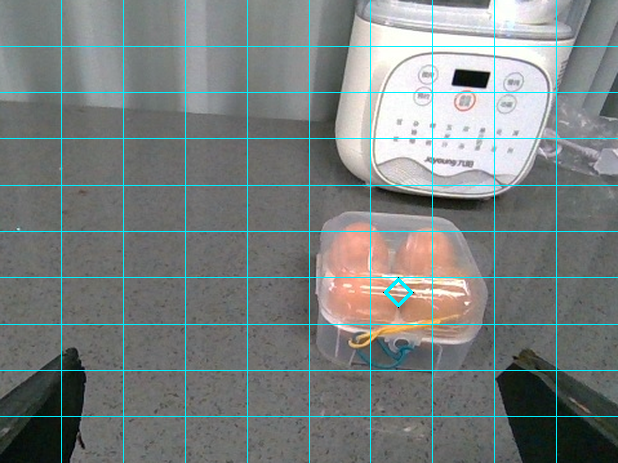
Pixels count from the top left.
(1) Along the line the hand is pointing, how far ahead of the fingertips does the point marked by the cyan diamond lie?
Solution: around 17.8 cm
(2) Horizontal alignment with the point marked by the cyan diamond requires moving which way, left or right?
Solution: right
